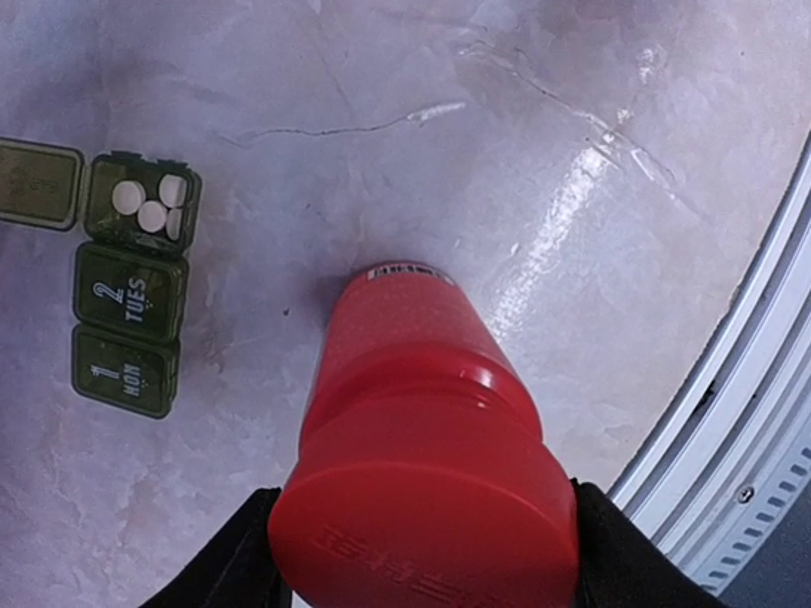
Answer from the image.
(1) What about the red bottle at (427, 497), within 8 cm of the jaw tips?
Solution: yes
